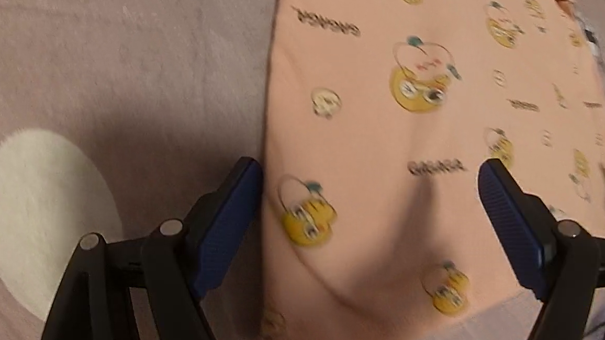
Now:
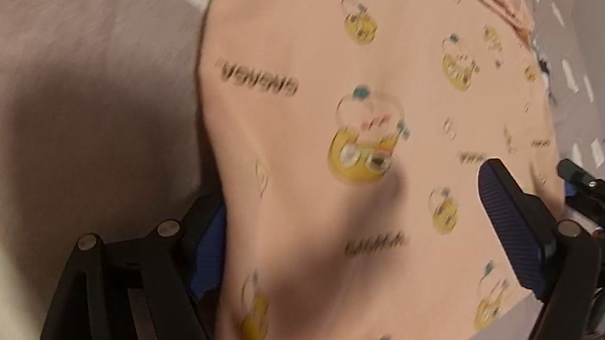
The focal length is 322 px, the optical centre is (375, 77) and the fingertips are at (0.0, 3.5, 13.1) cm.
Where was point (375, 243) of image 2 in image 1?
[437, 168]
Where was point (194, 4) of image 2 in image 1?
out of view
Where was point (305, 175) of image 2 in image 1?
[371, 99]
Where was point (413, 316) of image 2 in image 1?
[477, 246]
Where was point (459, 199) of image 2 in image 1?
[513, 140]
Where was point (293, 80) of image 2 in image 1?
[355, 27]
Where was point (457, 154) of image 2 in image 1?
[508, 100]
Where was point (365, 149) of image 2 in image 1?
[421, 86]
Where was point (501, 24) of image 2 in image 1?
out of view
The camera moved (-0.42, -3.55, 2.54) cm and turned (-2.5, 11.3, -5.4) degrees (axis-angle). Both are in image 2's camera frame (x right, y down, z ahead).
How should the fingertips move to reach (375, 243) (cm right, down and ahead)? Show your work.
In image 1: (437, 168)
Lens distortion: too large to triangulate
Estimated depth ≈ 12.9 cm
Right of the camera ≈ 0.0 cm
Down from the camera ≈ 7.4 cm
From the fingertips = (right, down, depth) - fingertips = (0.0, 7.4, 12.9) - (0.0, 3.5, 13.1) = (0.0, 3.9, -0.2) cm
Would the fingertips close on that exact spot? no
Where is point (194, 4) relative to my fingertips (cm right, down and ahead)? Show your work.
In image 1: out of view, so can't triangulate
Estimated depth ≈ 11.1 cm
Right of the camera ≈ -7.2 cm
Down from the camera ≈ -2.9 cm
From the fingertips = (right, down, depth) - fingertips = (-7.2, -2.9, 11.1) - (0.0, 3.5, 13.1) = (-7.2, -6.4, -2.0) cm
Would the fingertips close on that exact spot? no
